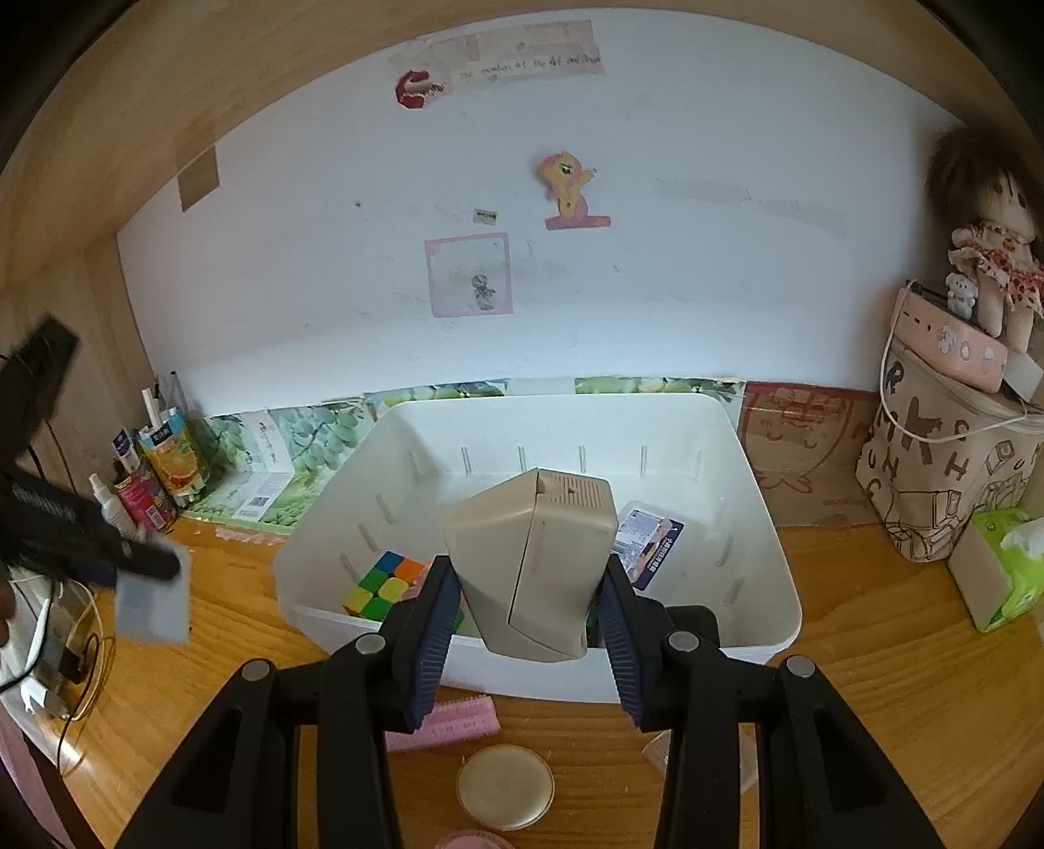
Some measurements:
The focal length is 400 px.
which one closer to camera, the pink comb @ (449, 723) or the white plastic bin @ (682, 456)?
the pink comb

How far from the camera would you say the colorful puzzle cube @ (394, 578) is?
approx. 24.6 cm

